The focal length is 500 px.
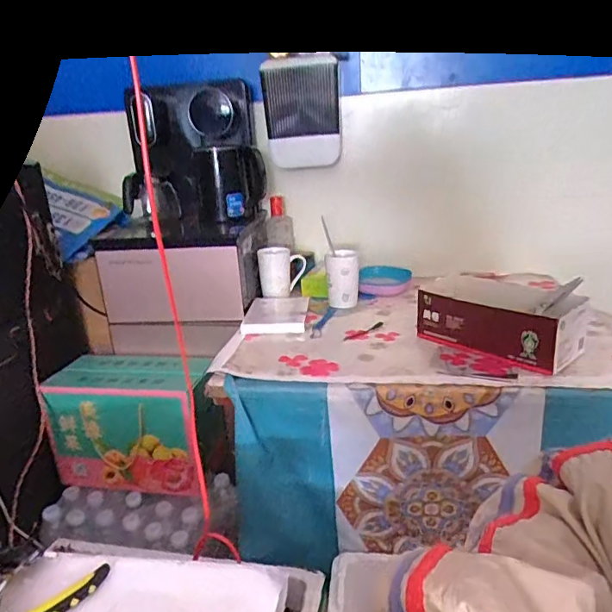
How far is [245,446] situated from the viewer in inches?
32.96

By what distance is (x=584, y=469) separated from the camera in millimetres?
322

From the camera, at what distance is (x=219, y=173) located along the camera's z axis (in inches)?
42.95

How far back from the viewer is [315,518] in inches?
34.28

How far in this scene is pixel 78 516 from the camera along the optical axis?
0.985 meters

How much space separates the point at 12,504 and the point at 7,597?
55.1 centimetres

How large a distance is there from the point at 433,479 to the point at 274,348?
35.0 centimetres

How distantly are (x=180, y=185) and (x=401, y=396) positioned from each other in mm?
747

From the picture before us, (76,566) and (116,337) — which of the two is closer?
(76,566)

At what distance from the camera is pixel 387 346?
3.005ft

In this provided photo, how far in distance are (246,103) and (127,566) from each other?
928 mm

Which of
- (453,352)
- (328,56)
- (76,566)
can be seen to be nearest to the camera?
(76,566)

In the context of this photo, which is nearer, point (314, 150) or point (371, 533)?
point (371, 533)

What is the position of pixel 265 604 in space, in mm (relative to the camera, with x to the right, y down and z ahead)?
(-36, 260, 438)

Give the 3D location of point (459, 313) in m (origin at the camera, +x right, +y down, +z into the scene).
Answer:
(0.256, 0.012, 0.841)

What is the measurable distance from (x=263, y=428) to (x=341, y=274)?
0.376 metres

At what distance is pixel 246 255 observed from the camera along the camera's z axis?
1142 millimetres

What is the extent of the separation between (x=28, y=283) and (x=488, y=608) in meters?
0.968

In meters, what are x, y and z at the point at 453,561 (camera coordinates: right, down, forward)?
(0.075, 0.129, 0.254)

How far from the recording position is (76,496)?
1.046 m

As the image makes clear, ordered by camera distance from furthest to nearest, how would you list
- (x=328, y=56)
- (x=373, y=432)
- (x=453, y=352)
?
(x=328, y=56) → (x=453, y=352) → (x=373, y=432)

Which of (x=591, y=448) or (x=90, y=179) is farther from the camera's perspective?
(x=90, y=179)

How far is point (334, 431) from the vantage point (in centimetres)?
80.4
